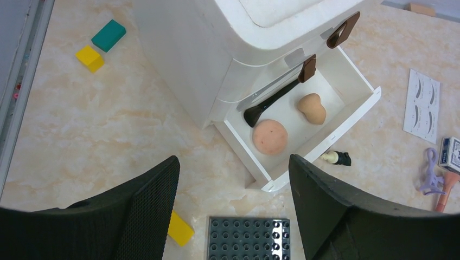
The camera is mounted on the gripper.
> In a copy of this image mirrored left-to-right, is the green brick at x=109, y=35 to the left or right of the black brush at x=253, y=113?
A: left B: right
B
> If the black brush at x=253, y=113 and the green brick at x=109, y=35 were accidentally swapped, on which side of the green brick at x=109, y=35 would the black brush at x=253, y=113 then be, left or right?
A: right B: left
B
